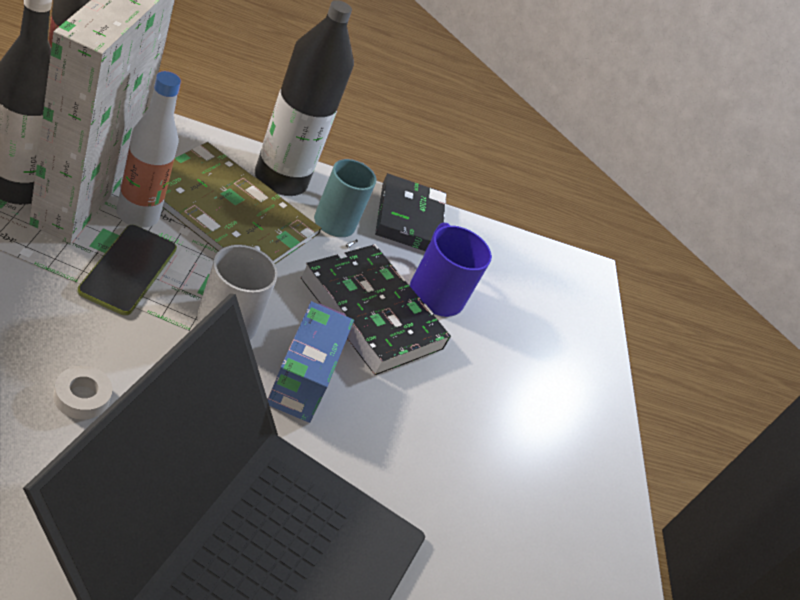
**Question:** whether the phone at 127,270 is farther from the viewer than the box at 409,212
True or false?
**Answer:** False

**Question:** Tell me how far it is between the phone at 127,270 and the book at 376,308. Reply in plain English.
**Answer:** Going straight from the phone at 127,270 to the book at 376,308 covers 0.34 meters.

**Question:** From the viewpoint of this shot, is the book at 376,308 under 0.95 meters away? True or false?
**Answer:** False

**Question:** Say how far the box at 409,212 is from the mug at 242,275. Reply in plain English.
**Answer:** A straight line from the box at 409,212 to the mug at 242,275 would be 0.36 meters long.

**Question:** For this image, determine the depth of the point at 211,39. Reply in plain English.
**Answer:** The range from the camera to the point at 211,39 is 3.36 meters.

**Question:** How far from the camera would you say the mug at 242,275 is? Reply in plain English.
**Answer:** The depth of the mug at 242,275 is 1.28 meters.

